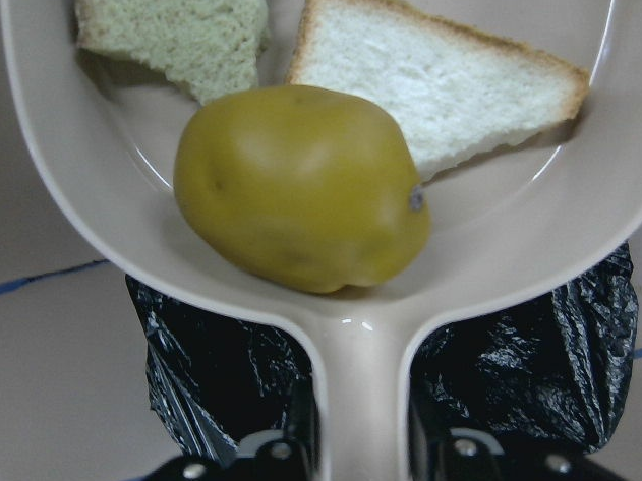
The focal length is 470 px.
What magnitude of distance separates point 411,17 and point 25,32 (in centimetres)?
12.9

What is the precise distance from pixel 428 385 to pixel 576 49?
24.3 centimetres

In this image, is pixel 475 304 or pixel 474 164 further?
pixel 474 164

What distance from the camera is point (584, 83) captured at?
0.171 meters

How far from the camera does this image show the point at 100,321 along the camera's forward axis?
451 mm

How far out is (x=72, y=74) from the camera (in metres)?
0.170

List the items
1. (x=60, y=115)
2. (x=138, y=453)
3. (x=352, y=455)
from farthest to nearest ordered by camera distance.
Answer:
(x=138, y=453)
(x=60, y=115)
(x=352, y=455)

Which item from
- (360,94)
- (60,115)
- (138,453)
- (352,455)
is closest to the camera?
(352,455)

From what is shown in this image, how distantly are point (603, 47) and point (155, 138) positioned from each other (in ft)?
0.570

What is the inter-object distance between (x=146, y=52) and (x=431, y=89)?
0.106 metres

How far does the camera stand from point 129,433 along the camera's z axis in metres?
0.479

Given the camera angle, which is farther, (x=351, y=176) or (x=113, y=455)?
(x=113, y=455)

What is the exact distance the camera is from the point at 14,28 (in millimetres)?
143

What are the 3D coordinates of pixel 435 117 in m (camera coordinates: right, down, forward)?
(0.043, -0.046, 0.178)

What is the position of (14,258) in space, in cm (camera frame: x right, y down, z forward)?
(-28.1, 1.7, 43.6)

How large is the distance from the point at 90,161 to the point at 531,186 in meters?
0.163

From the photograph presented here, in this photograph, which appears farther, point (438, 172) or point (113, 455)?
point (113, 455)

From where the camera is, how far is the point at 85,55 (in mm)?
179

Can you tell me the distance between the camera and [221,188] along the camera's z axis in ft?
0.474

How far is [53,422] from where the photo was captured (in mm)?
476

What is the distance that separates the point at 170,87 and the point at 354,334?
119mm

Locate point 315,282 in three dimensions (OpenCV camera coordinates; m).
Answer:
(-0.002, 0.013, 0.152)

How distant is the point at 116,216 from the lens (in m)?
0.160
